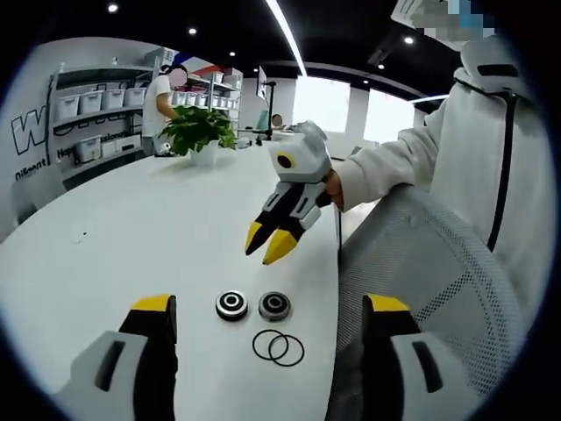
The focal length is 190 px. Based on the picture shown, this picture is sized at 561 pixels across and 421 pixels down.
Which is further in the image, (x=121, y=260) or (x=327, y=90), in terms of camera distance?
(x=327, y=90)

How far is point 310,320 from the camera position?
0.727ft

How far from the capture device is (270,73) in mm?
4452

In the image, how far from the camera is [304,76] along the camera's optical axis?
4372 millimetres

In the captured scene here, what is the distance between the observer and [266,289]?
10.45 inches

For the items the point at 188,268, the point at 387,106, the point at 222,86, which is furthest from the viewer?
the point at 387,106

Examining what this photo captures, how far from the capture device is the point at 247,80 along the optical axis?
4.65 meters

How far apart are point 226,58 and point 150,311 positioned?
17.328 feet

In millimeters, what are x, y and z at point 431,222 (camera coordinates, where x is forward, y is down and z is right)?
(197, 12, 222)

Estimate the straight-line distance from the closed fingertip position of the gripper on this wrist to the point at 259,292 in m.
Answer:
0.16

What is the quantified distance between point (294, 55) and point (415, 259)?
4637 millimetres

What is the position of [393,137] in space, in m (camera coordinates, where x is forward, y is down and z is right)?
(4.428, -2.304, 3.505)

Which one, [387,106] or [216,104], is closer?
[216,104]

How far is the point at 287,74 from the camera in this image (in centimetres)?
447.4

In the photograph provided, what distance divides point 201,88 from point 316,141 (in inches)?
153.93

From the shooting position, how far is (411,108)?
387.9cm

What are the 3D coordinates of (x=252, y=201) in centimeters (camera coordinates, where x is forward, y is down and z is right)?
(53.3, -3.7, -6.8)

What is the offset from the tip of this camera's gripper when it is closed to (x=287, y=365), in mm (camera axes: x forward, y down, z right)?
(45, 115, 9)

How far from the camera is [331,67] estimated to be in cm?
361.3

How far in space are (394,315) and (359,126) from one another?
5717 millimetres

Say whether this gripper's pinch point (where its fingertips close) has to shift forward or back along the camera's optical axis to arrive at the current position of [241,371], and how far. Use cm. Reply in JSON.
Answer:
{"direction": "forward", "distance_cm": 3.4}

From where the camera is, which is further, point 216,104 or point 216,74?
point 216,104

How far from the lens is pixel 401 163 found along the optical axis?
11.10 inches

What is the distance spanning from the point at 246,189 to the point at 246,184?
0.165 feet

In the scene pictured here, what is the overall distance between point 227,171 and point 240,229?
1.486ft

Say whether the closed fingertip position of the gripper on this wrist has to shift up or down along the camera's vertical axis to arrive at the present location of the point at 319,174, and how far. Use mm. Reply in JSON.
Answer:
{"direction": "up", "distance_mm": 112}

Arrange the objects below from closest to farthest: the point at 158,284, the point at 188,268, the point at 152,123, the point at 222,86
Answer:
1. the point at 158,284
2. the point at 188,268
3. the point at 152,123
4. the point at 222,86
